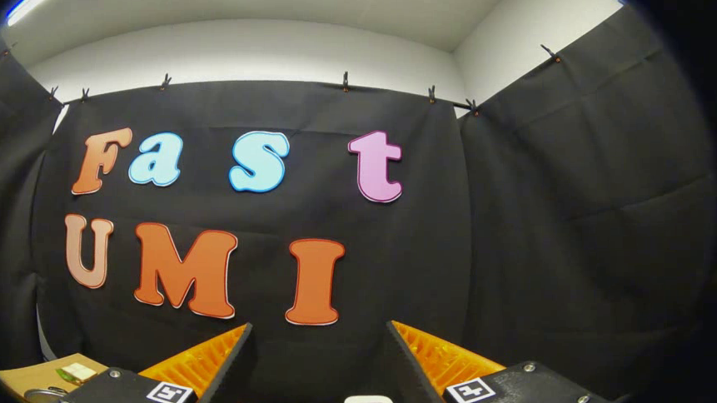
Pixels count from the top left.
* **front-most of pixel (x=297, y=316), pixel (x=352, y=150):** pixel (x=297, y=316)
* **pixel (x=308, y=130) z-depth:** 618mm
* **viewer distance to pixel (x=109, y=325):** 396mm
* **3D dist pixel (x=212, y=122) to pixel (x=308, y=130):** 255mm
